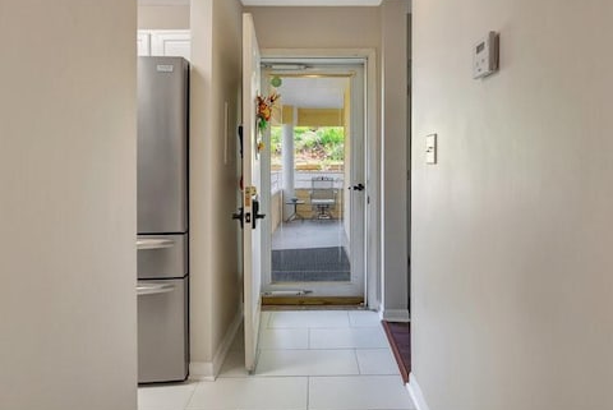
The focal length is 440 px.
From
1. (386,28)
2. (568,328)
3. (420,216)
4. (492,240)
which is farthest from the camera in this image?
(386,28)

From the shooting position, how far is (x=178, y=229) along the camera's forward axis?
8.12 ft

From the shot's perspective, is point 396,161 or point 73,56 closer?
point 73,56

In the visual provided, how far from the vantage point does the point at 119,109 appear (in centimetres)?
124

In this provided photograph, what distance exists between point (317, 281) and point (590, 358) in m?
3.26

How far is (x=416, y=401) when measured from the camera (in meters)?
2.20

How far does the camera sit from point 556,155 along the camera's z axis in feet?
2.93

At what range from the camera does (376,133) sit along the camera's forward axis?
345 centimetres

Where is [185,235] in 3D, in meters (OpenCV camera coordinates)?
(-0.68, 0.17, 2.53)

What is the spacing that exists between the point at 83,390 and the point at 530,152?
45.8 inches

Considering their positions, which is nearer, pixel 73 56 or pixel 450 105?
pixel 73 56

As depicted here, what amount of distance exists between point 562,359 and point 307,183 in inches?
136

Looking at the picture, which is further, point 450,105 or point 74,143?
point 450,105

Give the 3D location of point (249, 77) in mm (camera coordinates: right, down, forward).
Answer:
(-328, -742, 2541)

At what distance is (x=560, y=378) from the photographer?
92 centimetres

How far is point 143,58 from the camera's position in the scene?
7.69ft

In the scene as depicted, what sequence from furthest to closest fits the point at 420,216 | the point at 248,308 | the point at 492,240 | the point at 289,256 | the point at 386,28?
the point at 289,256 > the point at 386,28 > the point at 248,308 > the point at 420,216 > the point at 492,240

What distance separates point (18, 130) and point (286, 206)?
355 centimetres

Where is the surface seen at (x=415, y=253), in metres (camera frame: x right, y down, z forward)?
(0.55, 0.24, 2.26)

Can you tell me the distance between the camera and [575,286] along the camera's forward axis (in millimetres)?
844

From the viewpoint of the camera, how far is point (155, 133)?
2395 millimetres

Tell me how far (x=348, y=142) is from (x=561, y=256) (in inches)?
124

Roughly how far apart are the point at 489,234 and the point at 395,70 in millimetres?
2288
